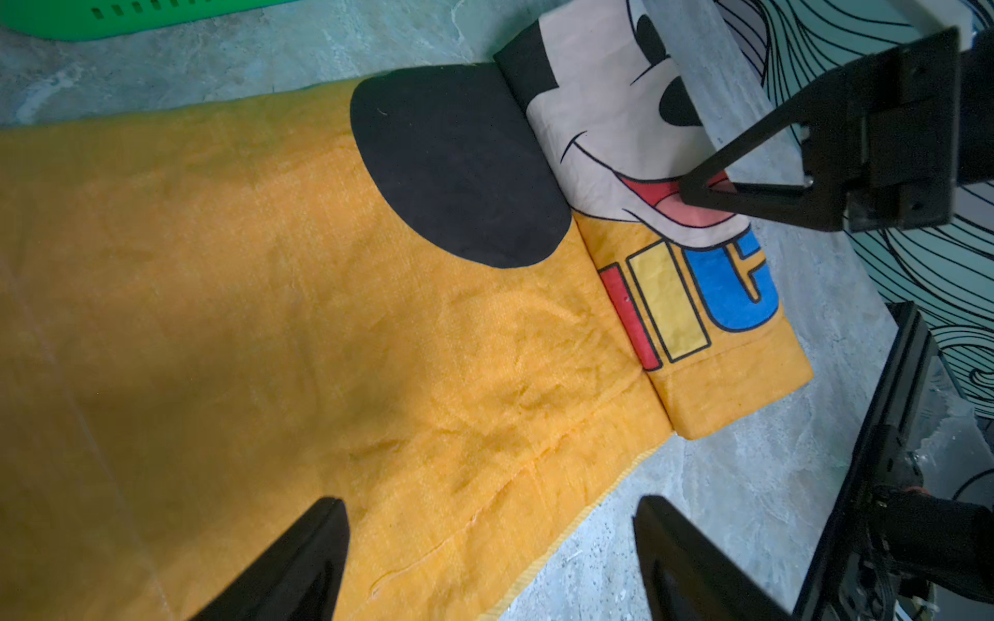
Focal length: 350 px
### Relative to the gripper, how far over to the left or right is the green perforated basket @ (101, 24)? A rough figure will do.
178 mm to the left.

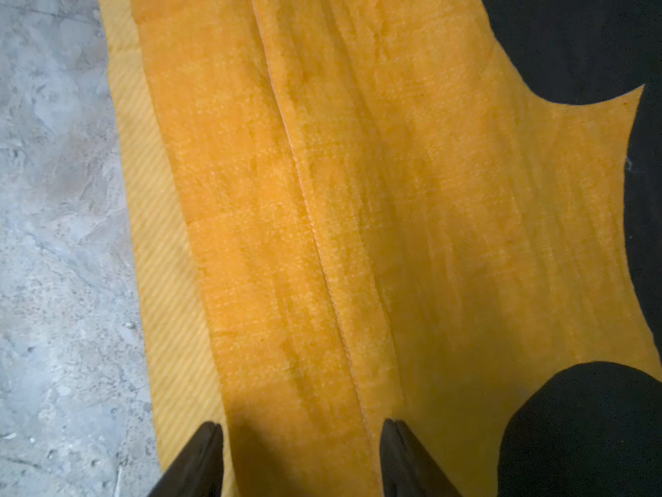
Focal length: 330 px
### Relative to the gripper, how far over to the left or right is the large black round ear @ (597, 28)? A rough figure will do.
132 mm to the right.

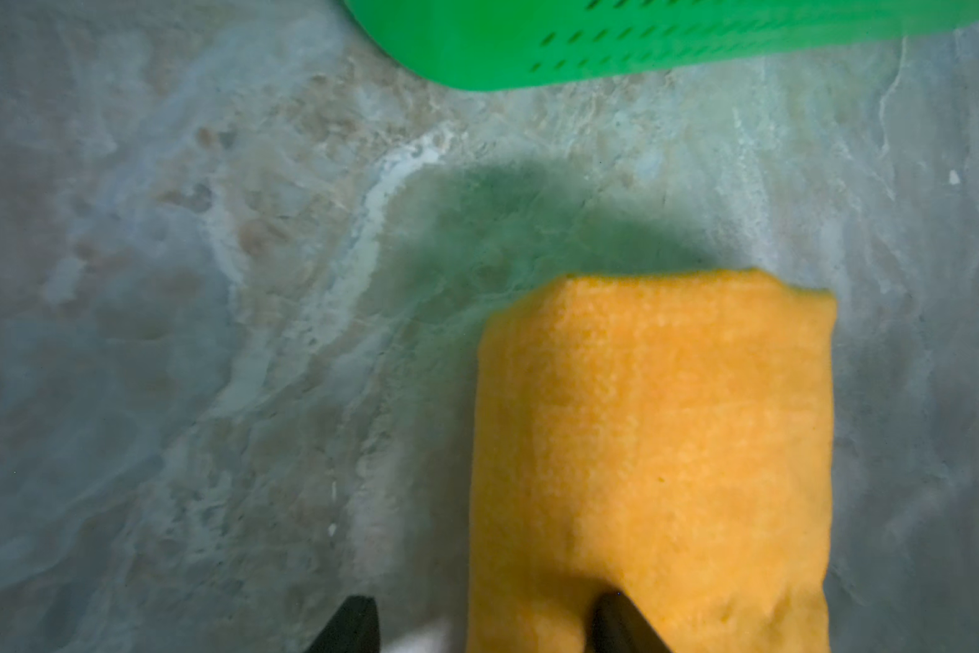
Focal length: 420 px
### Relative to the gripper, how far over to the left or right is the yellow fabric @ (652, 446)? A rough figure will do.
36 mm to the right.

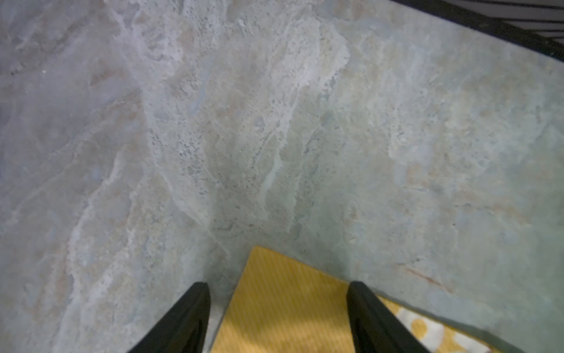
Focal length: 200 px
### Relative to the gripper, how far over to the left or right is the yellow fabric @ (286, 310)? A rough figure will do.
3 mm to the right.

